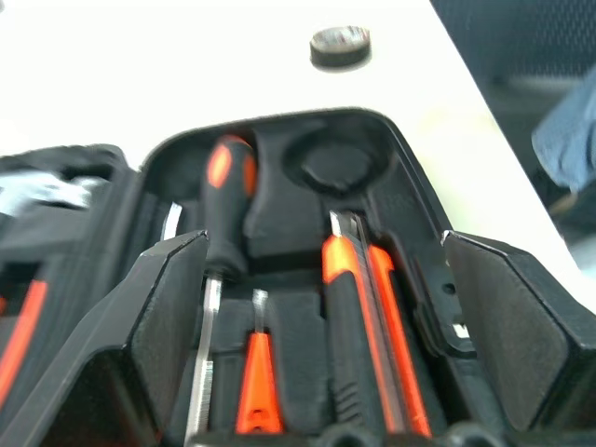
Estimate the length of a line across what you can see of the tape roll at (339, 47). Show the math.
Real size ≈ 4.7 cm
Opposite edges: (310, 47), (370, 47)
Size in the image = 370 - 310 = 60 px
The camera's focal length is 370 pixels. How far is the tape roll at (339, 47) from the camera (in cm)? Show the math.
Distance from the camera = focal length × real size / size in the image = 370 × 4.7 / 60 = 29.0 cm
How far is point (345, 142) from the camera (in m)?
0.199
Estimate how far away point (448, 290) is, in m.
0.126
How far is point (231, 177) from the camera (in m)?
0.182
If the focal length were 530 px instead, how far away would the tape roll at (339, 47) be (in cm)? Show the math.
Distance from the camera = focal length × real size / size in the image = 530 × 4.7 / 60 = 41.5 cm
